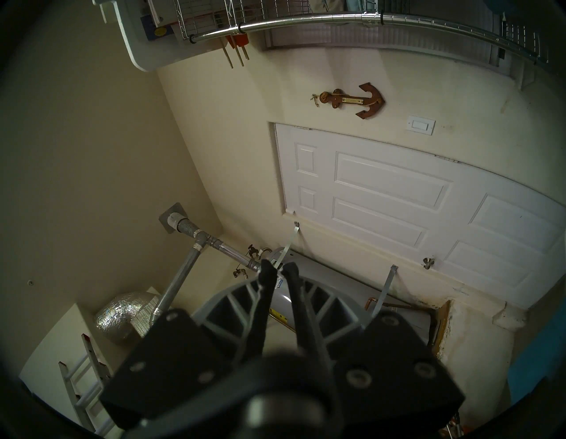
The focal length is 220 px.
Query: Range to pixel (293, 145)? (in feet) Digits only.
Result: 4.6
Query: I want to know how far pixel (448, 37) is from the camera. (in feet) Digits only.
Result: 1.9
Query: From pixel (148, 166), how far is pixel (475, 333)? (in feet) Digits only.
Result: 9.5
